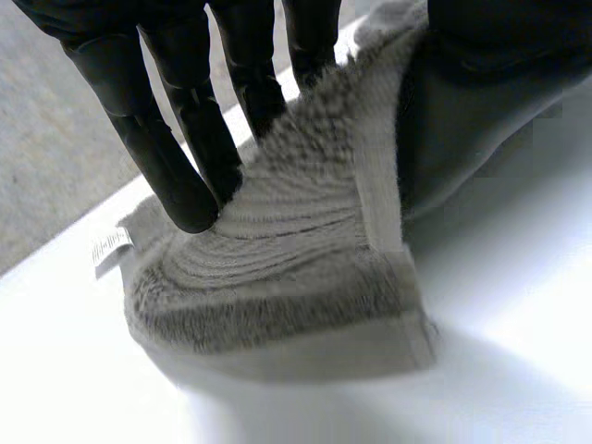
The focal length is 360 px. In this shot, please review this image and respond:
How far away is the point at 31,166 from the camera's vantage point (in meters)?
0.551

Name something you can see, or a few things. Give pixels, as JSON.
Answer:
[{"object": "label", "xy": [111, 245]}]

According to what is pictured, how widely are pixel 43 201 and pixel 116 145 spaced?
5.64 inches

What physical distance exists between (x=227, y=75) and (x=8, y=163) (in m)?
0.411

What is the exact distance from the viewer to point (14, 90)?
52.7cm

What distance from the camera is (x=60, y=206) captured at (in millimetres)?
580

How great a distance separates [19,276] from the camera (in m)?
0.472

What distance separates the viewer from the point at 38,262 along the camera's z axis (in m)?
0.502

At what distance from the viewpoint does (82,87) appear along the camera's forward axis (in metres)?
0.580

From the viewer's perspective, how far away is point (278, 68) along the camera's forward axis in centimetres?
82.0

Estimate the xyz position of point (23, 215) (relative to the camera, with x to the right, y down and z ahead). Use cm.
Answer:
(-41.8, -1.5, 55.0)

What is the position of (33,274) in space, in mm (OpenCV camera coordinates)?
(-325, 61, 444)

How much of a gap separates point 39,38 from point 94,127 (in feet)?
0.461

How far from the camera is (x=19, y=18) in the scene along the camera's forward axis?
0.524 metres

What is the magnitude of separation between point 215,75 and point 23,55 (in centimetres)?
31.0
